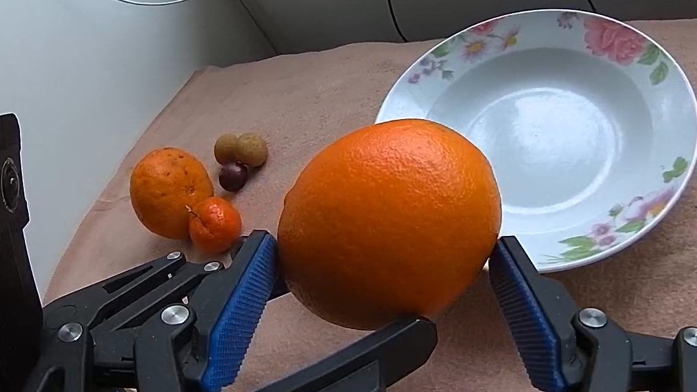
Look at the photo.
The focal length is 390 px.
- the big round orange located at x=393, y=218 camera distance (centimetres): 9
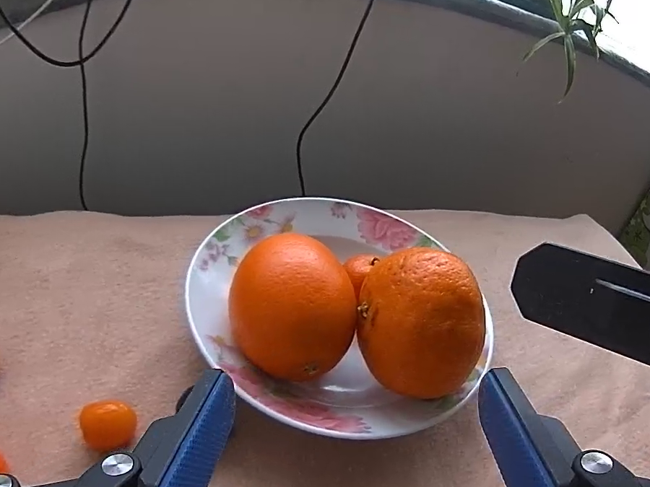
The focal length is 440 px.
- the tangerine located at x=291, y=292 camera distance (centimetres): 20
